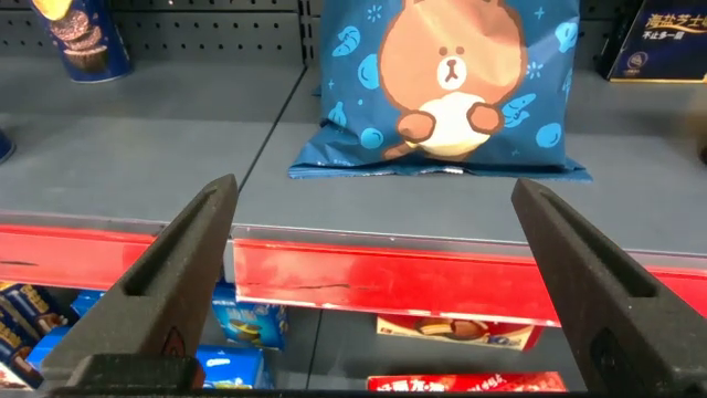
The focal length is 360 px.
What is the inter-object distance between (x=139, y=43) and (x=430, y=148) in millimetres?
423

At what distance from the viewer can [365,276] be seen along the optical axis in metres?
0.21

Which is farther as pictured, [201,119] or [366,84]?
[201,119]

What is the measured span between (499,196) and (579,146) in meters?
0.10

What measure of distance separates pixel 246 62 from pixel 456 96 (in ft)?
1.04

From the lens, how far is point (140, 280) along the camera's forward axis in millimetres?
78

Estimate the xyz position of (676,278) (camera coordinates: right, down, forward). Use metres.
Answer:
(0.173, 0.043, 0.190)

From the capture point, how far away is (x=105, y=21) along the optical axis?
39.0 centimetres

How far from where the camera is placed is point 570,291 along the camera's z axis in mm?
90

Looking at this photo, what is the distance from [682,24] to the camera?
0.34 meters

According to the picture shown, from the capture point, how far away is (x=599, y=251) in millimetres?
88

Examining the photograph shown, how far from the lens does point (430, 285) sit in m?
0.21

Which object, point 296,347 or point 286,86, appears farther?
point 296,347

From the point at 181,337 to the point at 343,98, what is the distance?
7.11 inches

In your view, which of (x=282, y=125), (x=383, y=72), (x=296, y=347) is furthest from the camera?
(x=296, y=347)

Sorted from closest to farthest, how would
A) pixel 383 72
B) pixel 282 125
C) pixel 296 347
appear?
pixel 383 72 < pixel 282 125 < pixel 296 347

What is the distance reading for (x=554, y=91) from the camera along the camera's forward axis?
0.689ft

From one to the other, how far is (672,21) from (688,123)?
0.347ft

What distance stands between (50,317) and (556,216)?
0.72m

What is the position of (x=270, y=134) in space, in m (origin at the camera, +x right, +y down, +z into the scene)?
(-0.070, -0.054, 0.311)

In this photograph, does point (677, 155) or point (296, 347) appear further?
point (296, 347)

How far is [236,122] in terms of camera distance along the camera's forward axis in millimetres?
327

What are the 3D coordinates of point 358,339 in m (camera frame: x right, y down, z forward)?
(0.011, 0.231, 0.582)
